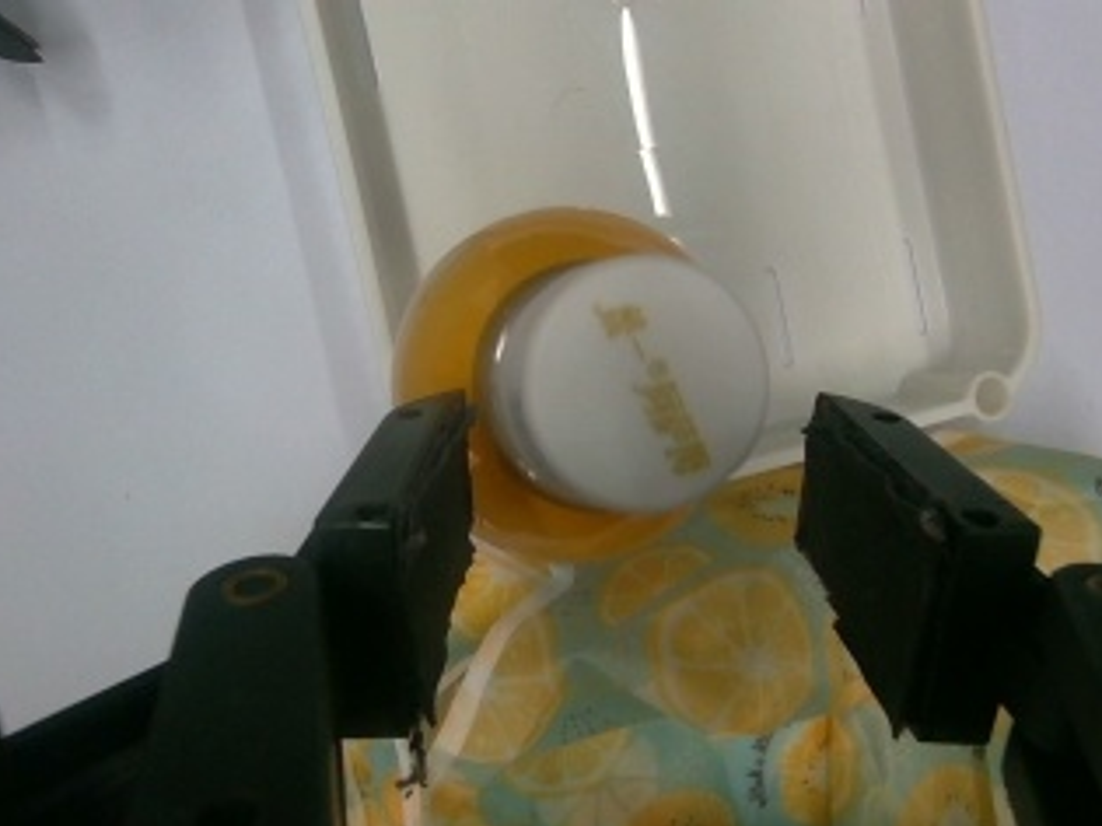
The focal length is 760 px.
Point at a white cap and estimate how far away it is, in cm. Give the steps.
Location: (627, 376)
Opposite edges: (626, 257), (626, 509)
Size in pixels = 509 - 257 = 252 px
Physical size: about 3.4 cm
Depth = focal length * physical size / size in pixels = 760 * 3.4 / 252 = 10.3 cm
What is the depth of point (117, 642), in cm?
23.0
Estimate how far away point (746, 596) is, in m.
0.192
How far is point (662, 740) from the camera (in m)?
0.256
